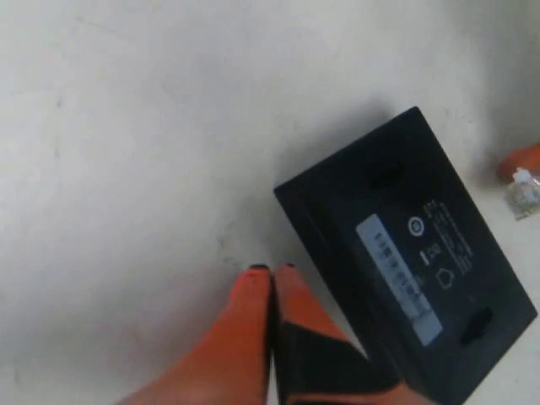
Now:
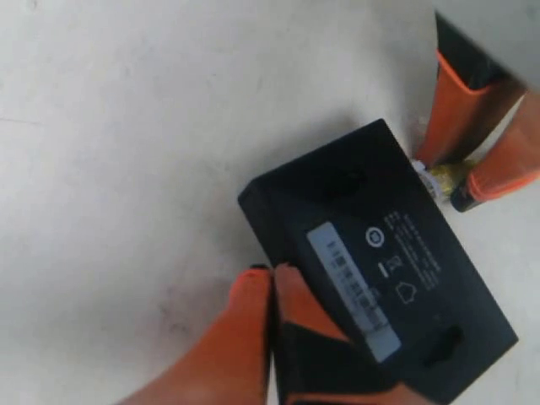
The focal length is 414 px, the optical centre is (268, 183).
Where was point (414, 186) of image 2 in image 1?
moved
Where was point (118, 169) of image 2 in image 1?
[197, 101]
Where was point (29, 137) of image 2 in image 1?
[120, 51]
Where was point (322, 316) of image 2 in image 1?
on the gripper
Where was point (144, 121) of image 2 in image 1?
[226, 62]
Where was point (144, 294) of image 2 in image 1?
[204, 222]
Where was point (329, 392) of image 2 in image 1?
on the gripper
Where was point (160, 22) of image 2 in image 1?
out of view
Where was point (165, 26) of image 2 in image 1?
out of view
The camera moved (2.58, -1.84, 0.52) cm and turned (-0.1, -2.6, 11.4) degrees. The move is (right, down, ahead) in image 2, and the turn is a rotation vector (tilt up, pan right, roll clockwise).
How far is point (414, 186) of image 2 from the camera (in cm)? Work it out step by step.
Match in image 1: it moved, so can't triangulate
Depth by eye ≈ 13.3 cm
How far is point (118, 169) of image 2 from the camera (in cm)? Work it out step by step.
Match in image 1: (197, 101)
Lens distortion: small
With the camera's turn undone = (197, 101) rotated by (0.1, 2.6, -11.4) degrees = (201, 115)
Parallax in x = 201 - 118 = 83 px
Pixels from centre = 201 - 268 = -67 px
Depth = (focal length · move right - pixels from centre · move ahead) / parallax = (414 · 2.58 - (-67) · 0.52) / 83 = (1068.12 - (-34.84)) / 83 = 1102.96 / 83 = 13.3 cm
